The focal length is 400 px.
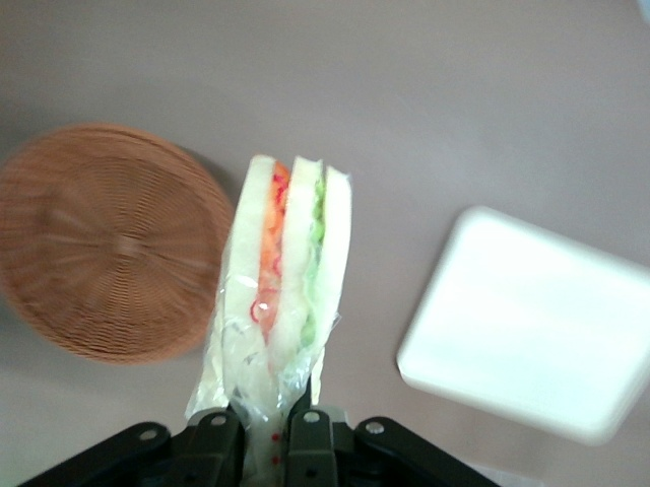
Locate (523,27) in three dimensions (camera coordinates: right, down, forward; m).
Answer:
(0.238, -0.269, 0.476)

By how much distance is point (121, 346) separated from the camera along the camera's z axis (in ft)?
1.656

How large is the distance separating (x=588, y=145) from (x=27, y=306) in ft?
2.410

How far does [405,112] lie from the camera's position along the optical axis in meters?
0.490

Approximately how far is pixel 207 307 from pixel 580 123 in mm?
537

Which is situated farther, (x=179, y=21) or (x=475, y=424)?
(x=475, y=424)

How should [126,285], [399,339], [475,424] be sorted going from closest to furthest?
[126,285]
[399,339]
[475,424]

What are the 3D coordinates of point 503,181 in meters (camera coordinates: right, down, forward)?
(0.231, -0.089, 0.516)

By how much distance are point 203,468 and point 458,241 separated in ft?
1.613

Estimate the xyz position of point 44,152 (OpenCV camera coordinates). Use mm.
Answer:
(-311, -106, 430)

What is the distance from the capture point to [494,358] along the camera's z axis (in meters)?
0.575

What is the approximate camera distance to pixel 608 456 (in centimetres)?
63.0

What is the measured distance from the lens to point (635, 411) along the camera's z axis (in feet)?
2.016

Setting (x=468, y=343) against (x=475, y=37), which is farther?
(x=468, y=343)

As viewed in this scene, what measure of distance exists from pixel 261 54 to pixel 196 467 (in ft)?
1.561

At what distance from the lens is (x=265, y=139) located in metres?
0.491

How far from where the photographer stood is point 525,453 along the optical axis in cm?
61.8

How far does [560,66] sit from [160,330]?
0.607m

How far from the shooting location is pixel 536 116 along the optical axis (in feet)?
1.640

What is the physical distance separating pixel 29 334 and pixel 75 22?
39.8cm

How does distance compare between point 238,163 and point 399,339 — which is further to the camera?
point 399,339

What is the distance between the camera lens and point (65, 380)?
21.44 inches

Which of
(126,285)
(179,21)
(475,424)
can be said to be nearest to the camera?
(179,21)
